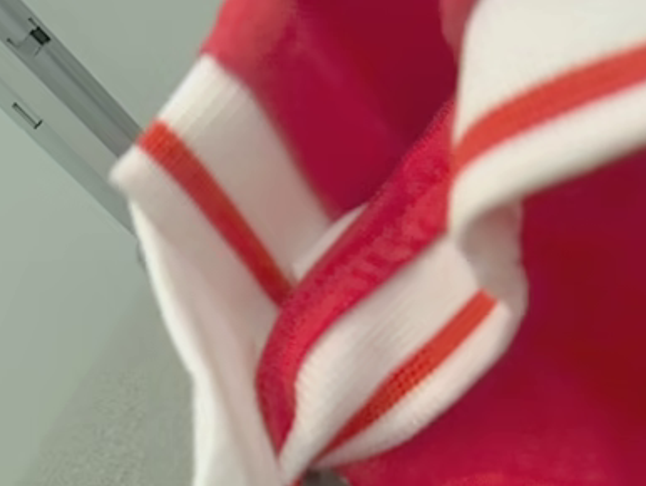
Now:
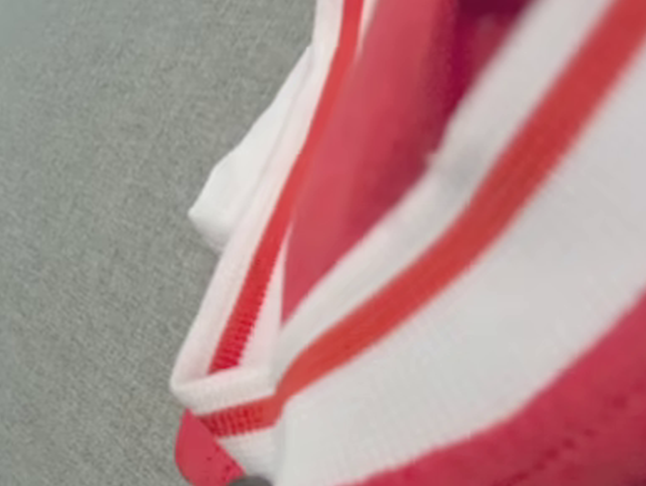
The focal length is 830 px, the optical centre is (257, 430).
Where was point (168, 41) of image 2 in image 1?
out of view
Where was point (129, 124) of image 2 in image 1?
out of view
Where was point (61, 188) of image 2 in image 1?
out of view
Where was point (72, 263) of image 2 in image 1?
out of view
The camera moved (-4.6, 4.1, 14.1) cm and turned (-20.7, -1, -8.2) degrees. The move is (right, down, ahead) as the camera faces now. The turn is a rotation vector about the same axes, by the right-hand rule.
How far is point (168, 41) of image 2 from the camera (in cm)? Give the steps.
Match in image 1: out of view, so can't triangulate
Depth ≈ 25.3 cm
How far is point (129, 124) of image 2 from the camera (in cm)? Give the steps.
Match in image 1: out of view, so can't triangulate
Depth ≈ 24.9 cm
